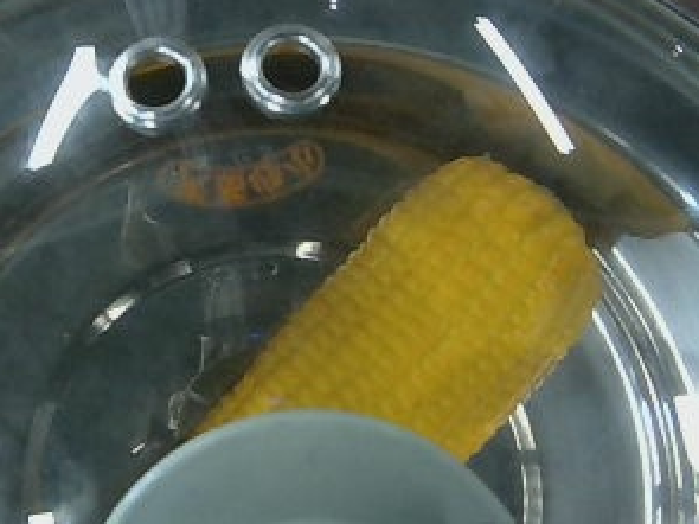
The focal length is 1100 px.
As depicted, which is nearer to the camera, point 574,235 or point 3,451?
point 574,235

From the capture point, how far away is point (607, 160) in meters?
0.234

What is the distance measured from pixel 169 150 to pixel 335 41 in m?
0.054

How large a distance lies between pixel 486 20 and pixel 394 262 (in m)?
0.057

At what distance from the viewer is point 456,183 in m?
0.247

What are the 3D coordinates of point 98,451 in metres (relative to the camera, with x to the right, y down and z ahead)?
(-0.069, 0.052, 0.298)

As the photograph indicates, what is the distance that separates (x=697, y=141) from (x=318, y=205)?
0.331 feet

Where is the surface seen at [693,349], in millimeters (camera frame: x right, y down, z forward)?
(76, 19, 256)

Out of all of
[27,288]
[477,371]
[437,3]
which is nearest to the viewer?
[437,3]

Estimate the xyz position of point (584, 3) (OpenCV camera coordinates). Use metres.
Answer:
(0.044, -0.049, 0.211)

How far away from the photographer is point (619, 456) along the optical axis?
0.280m

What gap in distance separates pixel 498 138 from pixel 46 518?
0.157 meters

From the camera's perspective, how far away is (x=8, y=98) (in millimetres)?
221

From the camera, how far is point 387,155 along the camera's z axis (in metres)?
0.263

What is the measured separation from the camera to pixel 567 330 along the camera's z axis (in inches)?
9.72

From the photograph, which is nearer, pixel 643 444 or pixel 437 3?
pixel 437 3

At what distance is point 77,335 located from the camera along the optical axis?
29.1cm

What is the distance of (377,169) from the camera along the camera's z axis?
0.882 ft

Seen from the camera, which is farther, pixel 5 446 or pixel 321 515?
pixel 5 446

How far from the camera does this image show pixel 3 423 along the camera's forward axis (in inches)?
11.05

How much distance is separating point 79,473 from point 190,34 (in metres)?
0.133

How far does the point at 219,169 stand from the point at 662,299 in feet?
0.353

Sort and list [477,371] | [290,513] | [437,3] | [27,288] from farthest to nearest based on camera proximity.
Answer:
[27,288] > [477,371] > [437,3] > [290,513]
